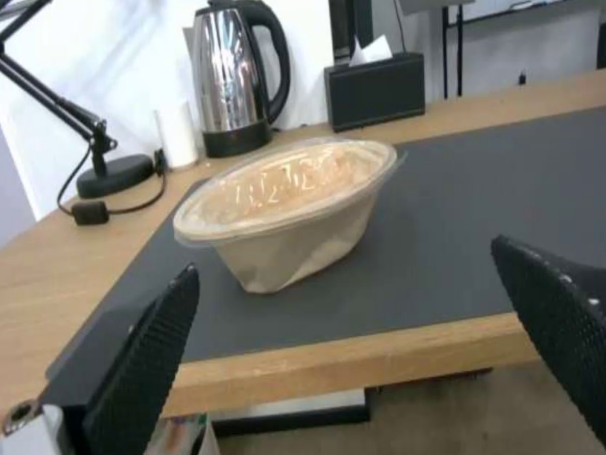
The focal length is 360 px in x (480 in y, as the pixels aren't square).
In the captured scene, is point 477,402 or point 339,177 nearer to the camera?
point 339,177

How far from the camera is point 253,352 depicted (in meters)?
0.263

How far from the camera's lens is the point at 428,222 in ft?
1.196

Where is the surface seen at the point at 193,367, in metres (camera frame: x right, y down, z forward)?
(-0.082, 0.078, 0.266)

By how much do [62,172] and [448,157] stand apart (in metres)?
0.959

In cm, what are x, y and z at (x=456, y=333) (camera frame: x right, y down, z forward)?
(10.2, 5.3, 23.3)

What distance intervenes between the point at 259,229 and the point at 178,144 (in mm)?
538

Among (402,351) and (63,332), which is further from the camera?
(63,332)

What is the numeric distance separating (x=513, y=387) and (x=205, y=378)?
4.395 ft

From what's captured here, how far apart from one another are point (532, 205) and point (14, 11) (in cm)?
81.4

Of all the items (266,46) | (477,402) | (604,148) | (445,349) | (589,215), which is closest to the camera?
(445,349)

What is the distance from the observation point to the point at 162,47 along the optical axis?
2.776 feet

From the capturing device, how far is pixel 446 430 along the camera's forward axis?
3.809 feet

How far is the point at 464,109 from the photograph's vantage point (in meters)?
0.720

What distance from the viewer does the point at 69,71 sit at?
870 millimetres

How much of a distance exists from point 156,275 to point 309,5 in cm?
61.6

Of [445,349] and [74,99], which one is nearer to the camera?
[445,349]

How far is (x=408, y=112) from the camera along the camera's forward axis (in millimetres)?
747

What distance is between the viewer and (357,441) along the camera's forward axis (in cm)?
118.6

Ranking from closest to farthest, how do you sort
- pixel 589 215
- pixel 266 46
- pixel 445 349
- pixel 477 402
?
pixel 445 349 → pixel 589 215 → pixel 266 46 → pixel 477 402

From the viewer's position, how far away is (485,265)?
0.942 feet

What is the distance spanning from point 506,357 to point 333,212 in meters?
0.139

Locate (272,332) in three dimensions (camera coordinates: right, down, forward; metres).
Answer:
(-0.023, 0.061, 0.275)
